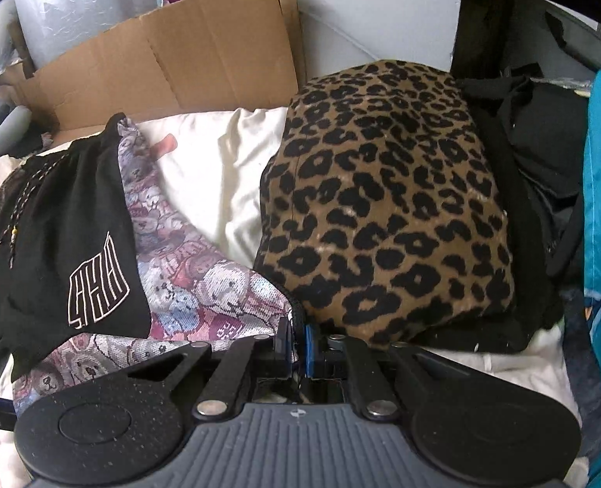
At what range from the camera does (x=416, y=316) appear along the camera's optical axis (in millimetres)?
155

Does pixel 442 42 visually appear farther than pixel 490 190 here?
Yes

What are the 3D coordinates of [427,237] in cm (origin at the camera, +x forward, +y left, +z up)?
(17.1, -8.0, 0.5)

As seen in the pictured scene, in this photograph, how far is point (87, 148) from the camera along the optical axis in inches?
13.37

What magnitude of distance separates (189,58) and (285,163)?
29.8 cm

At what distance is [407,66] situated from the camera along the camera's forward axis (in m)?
0.275

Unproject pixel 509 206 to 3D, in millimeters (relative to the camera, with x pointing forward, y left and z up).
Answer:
(211, -189, 36)

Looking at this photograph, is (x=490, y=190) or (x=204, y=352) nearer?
(x=204, y=352)

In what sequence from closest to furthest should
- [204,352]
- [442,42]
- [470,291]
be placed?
[204,352]
[470,291]
[442,42]

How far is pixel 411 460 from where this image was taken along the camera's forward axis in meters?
0.038

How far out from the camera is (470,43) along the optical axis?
27.4 cm

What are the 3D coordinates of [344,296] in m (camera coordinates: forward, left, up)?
(0.173, -0.027, -0.032)

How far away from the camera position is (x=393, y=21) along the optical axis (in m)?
0.263

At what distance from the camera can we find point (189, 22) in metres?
0.285

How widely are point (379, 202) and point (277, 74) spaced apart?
26.6 centimetres

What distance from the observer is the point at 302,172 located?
200mm

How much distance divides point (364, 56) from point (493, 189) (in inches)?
9.45

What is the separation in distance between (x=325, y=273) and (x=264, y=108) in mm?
310

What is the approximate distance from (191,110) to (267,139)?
20.7 centimetres

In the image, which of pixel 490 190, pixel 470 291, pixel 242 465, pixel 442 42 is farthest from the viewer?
pixel 442 42

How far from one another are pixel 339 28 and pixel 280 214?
27.1 centimetres

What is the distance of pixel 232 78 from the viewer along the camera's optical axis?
358 millimetres

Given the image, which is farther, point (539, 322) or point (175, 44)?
point (175, 44)
